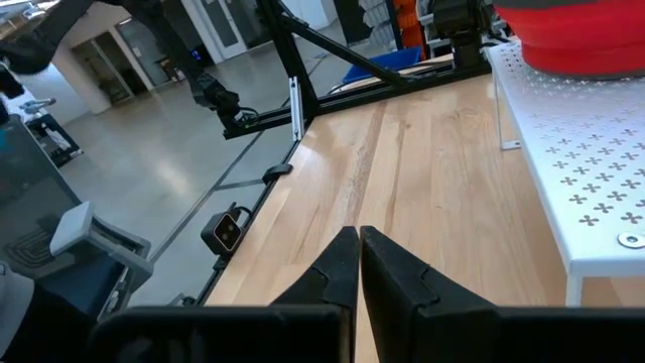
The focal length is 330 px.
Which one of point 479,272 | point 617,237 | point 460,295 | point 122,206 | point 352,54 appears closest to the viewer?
point 460,295

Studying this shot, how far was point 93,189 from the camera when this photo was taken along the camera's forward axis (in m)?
4.05

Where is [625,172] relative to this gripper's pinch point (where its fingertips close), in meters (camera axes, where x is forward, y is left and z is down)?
(0.058, -0.146, -0.025)

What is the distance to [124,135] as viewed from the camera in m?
5.42

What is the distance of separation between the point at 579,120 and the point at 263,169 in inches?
103.86

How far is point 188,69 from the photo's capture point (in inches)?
30.50

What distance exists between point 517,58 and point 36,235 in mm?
1497

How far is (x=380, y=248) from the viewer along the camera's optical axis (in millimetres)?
84

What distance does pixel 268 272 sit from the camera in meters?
0.41

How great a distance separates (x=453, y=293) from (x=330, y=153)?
1.840 feet

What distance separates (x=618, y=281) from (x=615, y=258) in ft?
0.54

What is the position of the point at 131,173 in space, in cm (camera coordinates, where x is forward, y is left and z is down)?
(401.8, 240.7, -13.3)

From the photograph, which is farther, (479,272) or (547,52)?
(479,272)

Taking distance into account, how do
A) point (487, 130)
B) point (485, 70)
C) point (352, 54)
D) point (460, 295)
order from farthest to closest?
point (352, 54), point (485, 70), point (487, 130), point (460, 295)

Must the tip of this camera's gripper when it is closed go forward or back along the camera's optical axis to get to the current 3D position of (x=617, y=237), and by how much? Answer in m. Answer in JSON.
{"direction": "forward", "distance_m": 0.032}

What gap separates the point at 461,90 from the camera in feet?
2.06

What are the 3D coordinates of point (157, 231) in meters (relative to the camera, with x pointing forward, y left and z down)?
(2.581, 1.334, 0.374)

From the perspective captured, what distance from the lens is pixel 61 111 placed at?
4.98m

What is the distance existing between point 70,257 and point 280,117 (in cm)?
101.6

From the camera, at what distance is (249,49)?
239.61 inches

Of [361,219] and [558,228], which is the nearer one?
[558,228]

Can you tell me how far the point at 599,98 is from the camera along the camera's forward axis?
224mm

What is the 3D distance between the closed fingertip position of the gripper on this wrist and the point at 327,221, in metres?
0.34

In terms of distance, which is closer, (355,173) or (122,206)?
(355,173)

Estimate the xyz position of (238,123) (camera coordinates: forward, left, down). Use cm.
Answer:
(88.3, 23.5, -16.6)

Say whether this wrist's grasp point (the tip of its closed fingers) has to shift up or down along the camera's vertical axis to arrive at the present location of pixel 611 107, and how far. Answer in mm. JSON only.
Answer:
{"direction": "up", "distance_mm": 69}

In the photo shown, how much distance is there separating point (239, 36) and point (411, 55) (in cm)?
439.7
